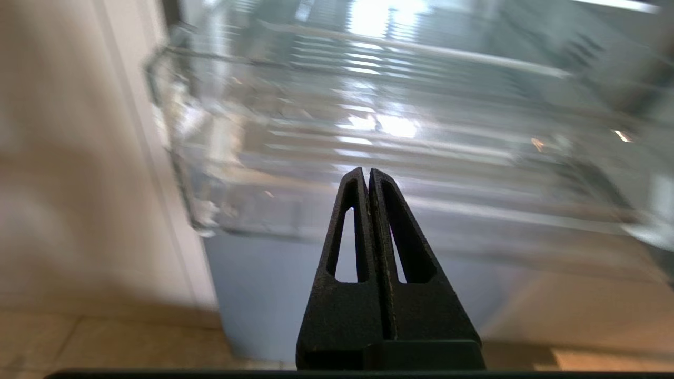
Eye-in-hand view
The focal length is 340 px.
Which lies at a shorter distance from the camera: the spot at <496, 275> or the spot at <537, 217>?
Answer:
the spot at <537, 217>
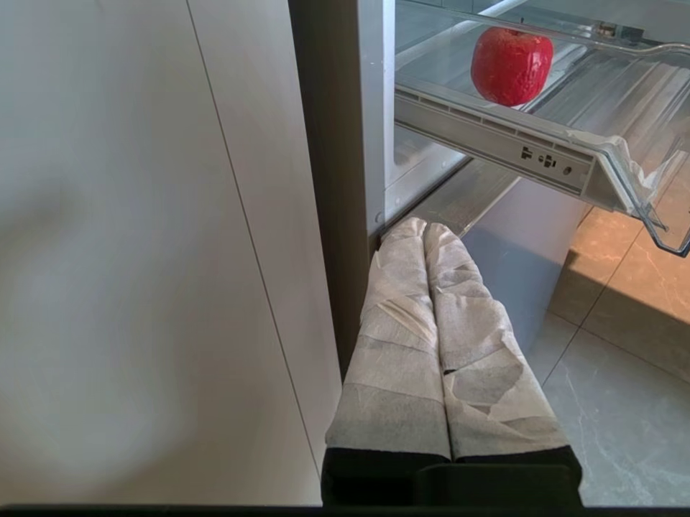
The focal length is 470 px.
Which lies at a shorter distance from the camera: the spot at <211, 39> or the spot at <456, 126>?
Answer:
the spot at <211, 39>
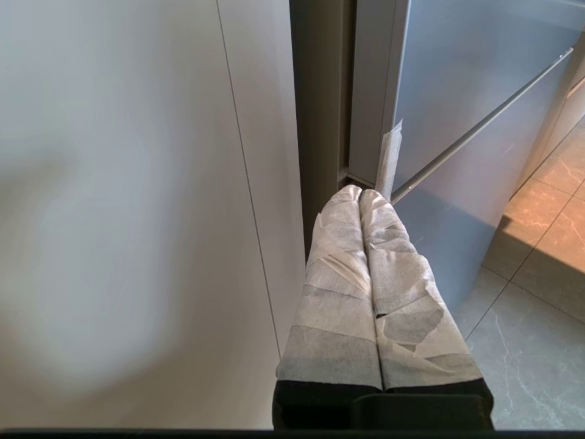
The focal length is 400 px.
Which lies at a shorter distance from the camera: the spot at <556, 397> or the spot at <570, 253>?
Answer:
the spot at <556, 397>
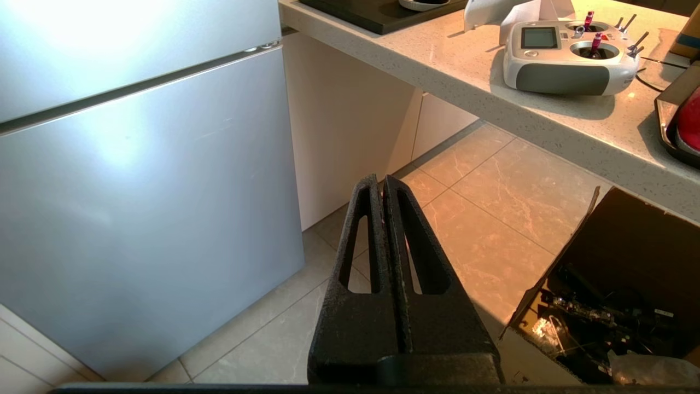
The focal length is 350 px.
Which lies at a shorter distance from the camera: the spot at <507, 203> or the spot at <138, 73>?
Answer:
the spot at <138, 73>
